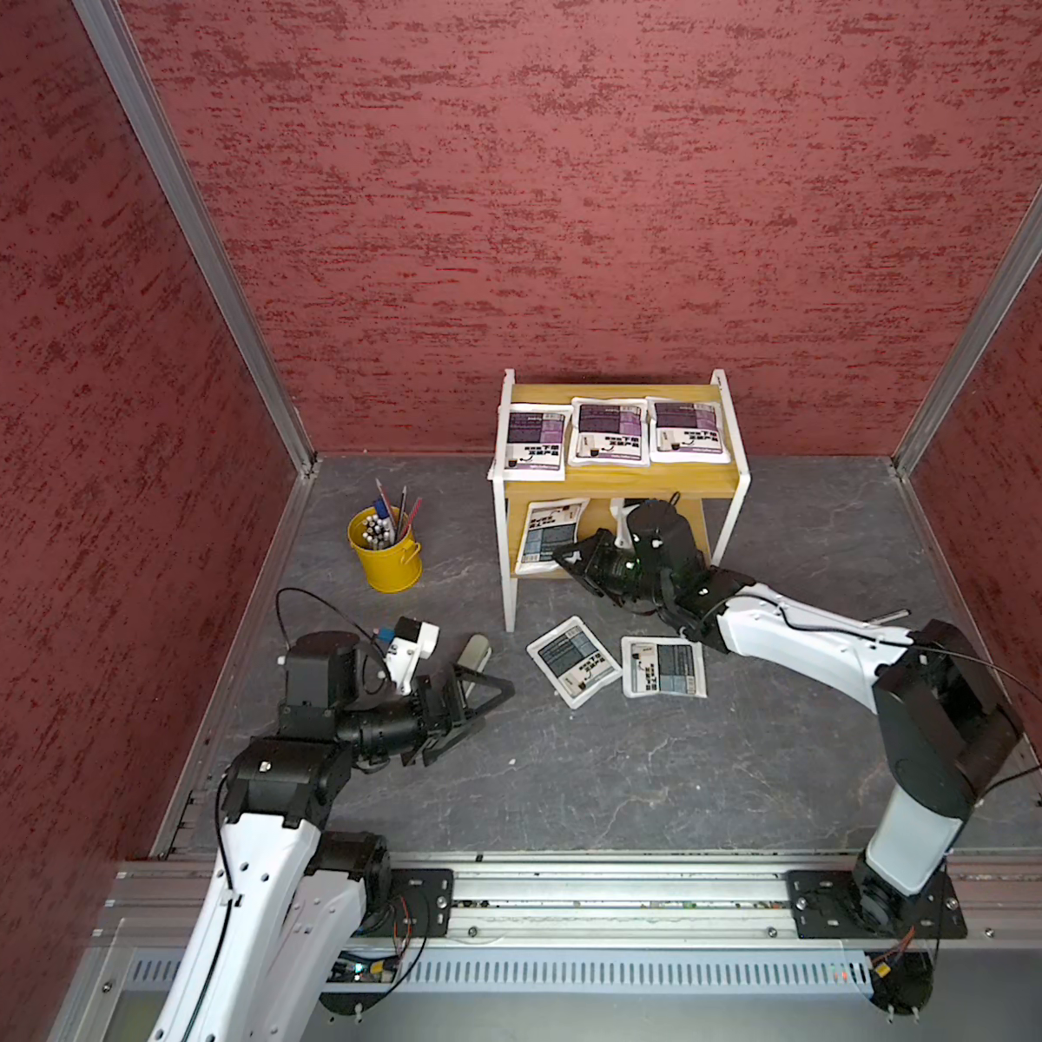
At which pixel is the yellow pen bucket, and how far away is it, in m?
(398, 567), 0.997 m
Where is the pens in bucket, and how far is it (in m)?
(379, 529), 0.902 m
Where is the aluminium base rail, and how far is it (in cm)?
(498, 906), 76.6 cm
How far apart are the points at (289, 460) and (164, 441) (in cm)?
38.2
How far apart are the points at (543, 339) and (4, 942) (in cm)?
98.5
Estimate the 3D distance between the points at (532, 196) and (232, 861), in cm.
83.7
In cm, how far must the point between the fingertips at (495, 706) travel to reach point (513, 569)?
21.0
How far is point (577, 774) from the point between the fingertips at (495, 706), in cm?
22.5
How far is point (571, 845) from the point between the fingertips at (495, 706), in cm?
24.1
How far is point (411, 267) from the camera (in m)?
0.96
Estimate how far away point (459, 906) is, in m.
0.77
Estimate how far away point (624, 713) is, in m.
0.91
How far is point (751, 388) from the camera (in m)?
1.15
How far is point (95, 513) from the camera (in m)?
0.73
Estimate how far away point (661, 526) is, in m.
0.67
